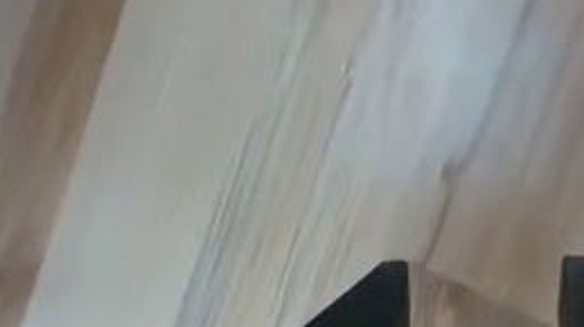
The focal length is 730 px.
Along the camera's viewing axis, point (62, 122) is 21.0 cm out.
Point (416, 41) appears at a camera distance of 16.9 cm.
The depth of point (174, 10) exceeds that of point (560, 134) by 3.9 cm.
